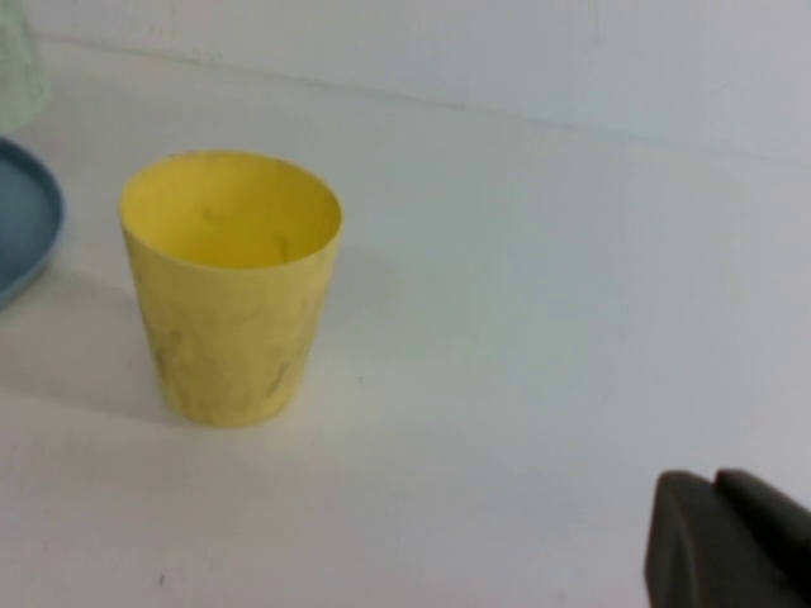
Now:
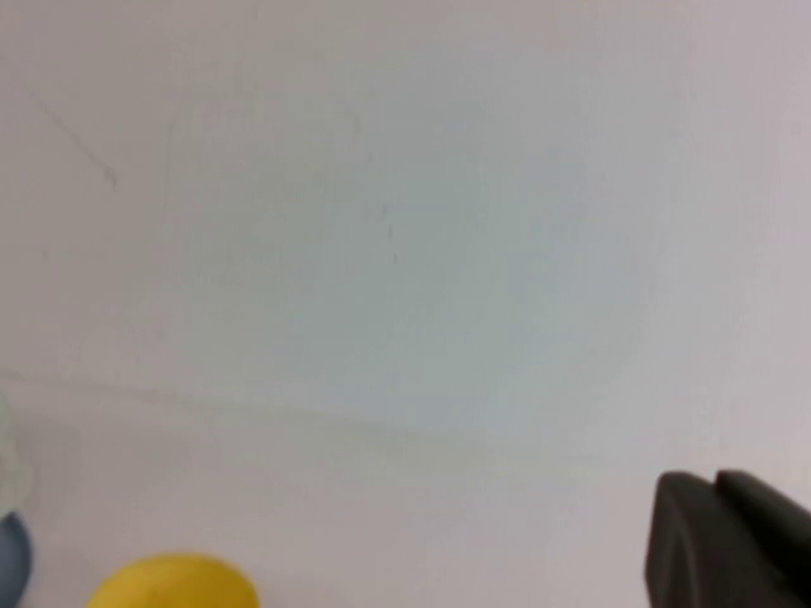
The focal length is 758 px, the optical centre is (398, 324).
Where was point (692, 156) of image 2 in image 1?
out of view
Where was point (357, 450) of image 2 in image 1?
[436, 108]
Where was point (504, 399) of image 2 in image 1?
[619, 33]
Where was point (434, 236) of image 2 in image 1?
out of view
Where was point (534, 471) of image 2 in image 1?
[646, 133]
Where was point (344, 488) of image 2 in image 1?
[423, 141]
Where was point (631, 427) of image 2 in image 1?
[775, 68]
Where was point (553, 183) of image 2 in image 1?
out of view
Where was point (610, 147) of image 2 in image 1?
out of view
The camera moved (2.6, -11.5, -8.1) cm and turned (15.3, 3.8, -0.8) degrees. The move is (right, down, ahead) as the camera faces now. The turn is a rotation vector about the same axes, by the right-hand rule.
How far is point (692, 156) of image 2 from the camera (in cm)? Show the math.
Match in image 1: out of view, so can't triangulate
Depth by eye ≈ 56.7 cm
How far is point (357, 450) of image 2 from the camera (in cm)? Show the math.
Match in image 1: (436, 108)
Lens distortion: small
Corrected for the turn = (436, 108) rotated by (-15.3, -3.8, 0.8) degrees = (386, 316)
Disparity in y = 316 - 450 = -134 px
Pixels from centre = 316 - 324 = -8 px
Depth = (focal length * move down - pixels from centre * move ahead) / disparity = (758 * (-11.5) - (-8) * (-8.1)) / (-134) = (-8717 - 64.8) / (-134) = -8781.8 / (-134) = 65.5 cm
